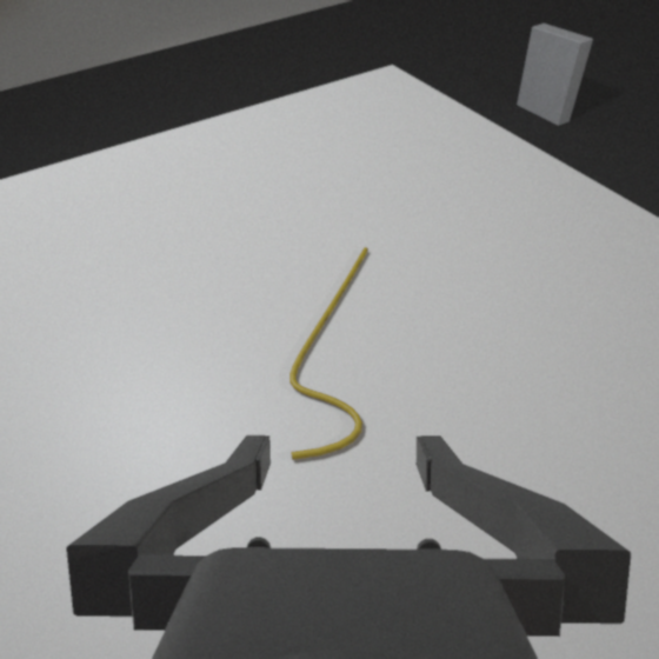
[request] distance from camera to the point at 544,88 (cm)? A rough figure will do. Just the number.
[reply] 225
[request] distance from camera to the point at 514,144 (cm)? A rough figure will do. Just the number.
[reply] 57
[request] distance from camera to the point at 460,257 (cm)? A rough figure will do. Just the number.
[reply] 44
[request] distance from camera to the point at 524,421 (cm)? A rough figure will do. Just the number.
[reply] 32
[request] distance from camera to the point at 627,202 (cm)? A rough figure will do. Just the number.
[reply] 47
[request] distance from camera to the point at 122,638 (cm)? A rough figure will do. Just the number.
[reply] 26
